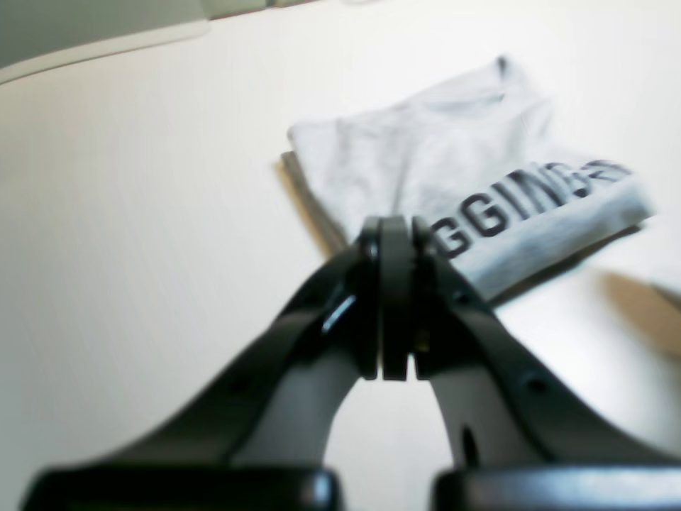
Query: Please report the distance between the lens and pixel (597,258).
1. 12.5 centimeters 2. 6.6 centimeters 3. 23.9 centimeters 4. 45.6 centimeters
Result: 3
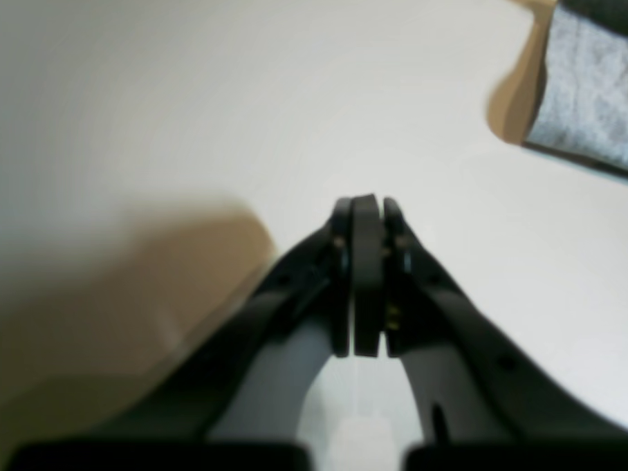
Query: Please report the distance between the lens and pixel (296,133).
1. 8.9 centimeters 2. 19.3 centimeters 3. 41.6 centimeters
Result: 2
